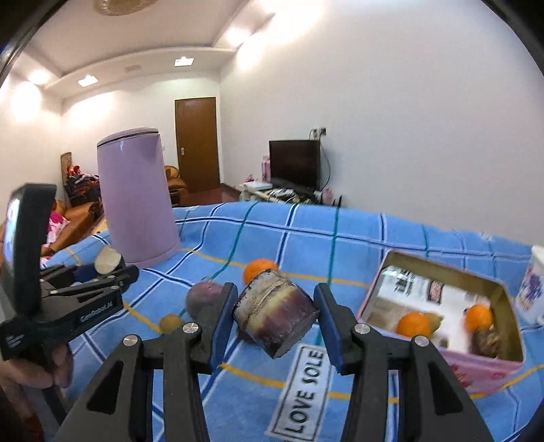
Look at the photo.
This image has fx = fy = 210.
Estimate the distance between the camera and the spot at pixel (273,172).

2.22 metres

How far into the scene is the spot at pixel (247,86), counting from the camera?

2.56 metres

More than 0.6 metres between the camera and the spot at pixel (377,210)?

Yes

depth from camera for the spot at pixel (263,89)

2.25 metres

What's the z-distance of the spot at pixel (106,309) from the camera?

0.11 metres

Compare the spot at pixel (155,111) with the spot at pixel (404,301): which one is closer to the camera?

The spot at pixel (404,301)

